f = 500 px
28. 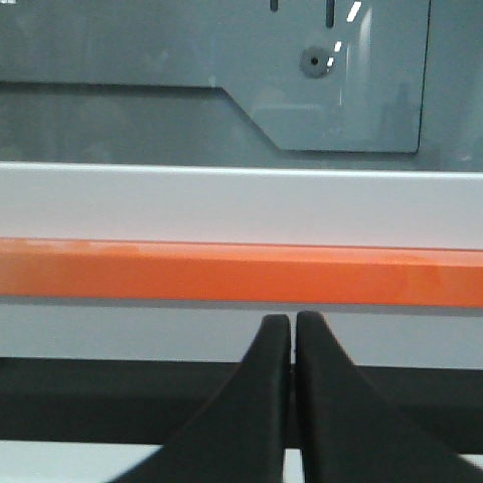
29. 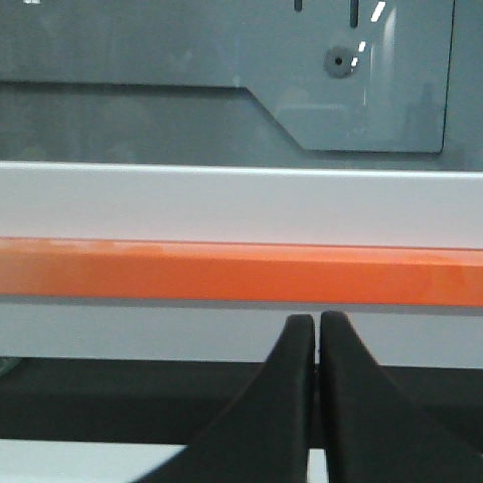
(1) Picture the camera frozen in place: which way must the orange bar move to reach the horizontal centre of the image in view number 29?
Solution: right
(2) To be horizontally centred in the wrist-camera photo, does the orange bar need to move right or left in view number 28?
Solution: right
